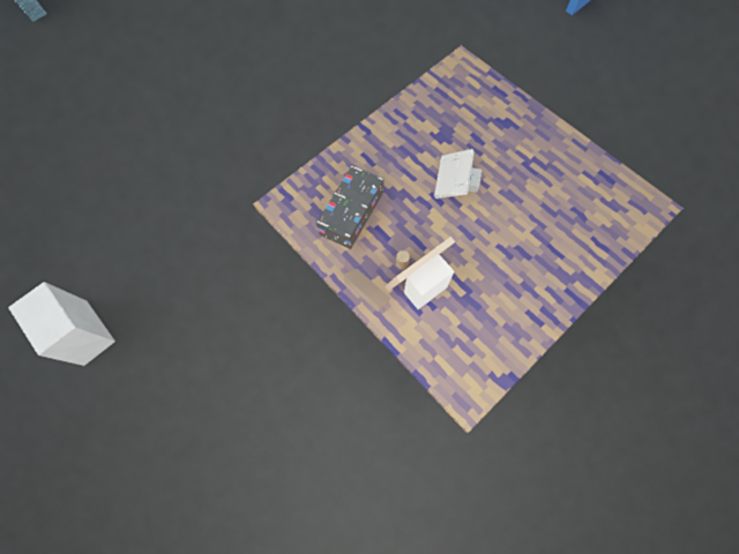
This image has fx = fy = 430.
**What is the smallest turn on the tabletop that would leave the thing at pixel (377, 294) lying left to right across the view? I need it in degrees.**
43

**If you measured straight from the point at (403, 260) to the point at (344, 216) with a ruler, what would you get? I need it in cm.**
20.3

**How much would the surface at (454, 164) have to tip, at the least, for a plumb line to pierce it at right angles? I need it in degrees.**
31

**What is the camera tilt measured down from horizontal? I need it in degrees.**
70

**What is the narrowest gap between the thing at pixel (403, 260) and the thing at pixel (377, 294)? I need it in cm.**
8.1

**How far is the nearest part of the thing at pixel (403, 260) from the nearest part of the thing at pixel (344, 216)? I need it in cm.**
13.3

